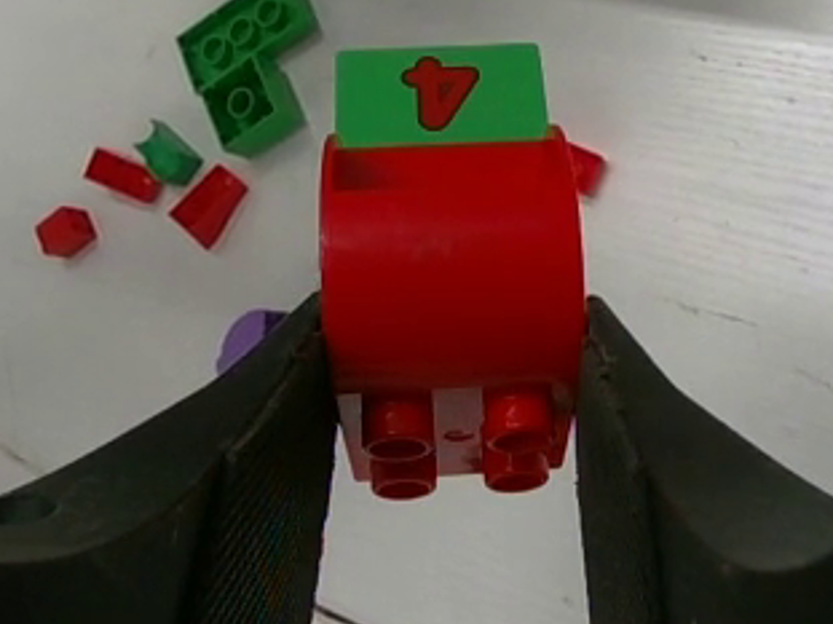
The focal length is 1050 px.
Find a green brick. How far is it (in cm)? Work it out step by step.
Location: (424, 92)
Edges: (337, 99), (546, 91)
Apparent size = sqrt((546 - 337)^2 + (99 - 91)^2) = 209 px
Physical size: about 3.0 cm
Distance = focal length * physical size / apparent size = 1050 * 3.0 / 209 = 15.1 cm
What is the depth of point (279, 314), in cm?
42.3
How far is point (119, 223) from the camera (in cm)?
49.3
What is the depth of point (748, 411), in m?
0.368
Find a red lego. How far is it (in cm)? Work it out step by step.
Location: (210, 204)
Edges: (187, 232), (240, 179)
Apparent size = sqrt((240 - 187)^2 + (232 - 179)^2) = 75 px
Physical size: about 3.2 cm
Distance = focal length * physical size / apparent size = 1050 * 3.2 / 75 = 44.8 cm
